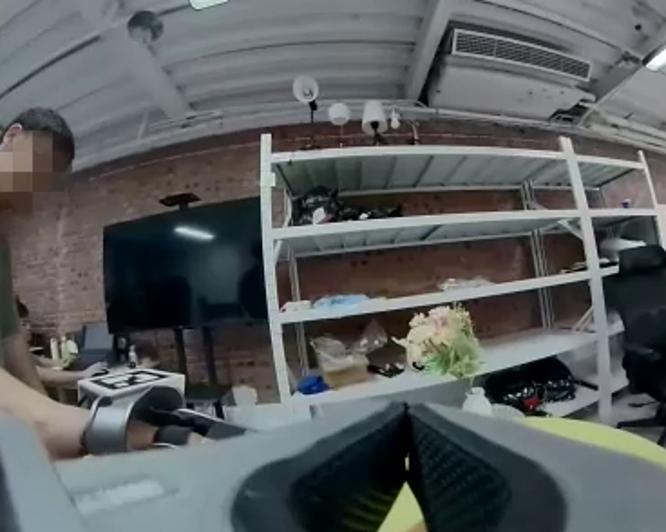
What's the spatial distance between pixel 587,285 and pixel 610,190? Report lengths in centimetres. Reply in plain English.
About 127 centimetres, straight-line.

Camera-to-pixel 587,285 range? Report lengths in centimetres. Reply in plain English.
It's roughly 198 centimetres from the lens.

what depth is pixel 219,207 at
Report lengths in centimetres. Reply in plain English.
Pixel 219,207 sits about 178 centimetres away.

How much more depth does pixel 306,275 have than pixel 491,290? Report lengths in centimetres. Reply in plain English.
80 centimetres.

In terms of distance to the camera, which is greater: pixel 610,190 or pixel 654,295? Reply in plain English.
It would be pixel 610,190.

